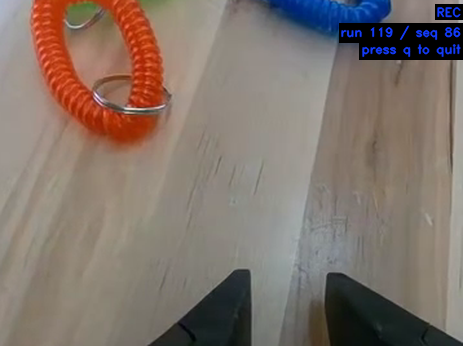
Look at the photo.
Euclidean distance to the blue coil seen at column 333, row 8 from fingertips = 0.105 meters
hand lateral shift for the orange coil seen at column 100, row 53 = 0.064 meters left
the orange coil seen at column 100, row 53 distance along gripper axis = 0.064 meters
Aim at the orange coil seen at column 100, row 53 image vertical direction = up
